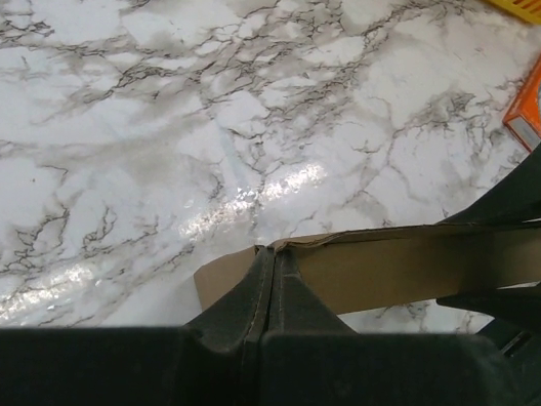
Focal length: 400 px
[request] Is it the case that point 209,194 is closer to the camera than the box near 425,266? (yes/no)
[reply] no
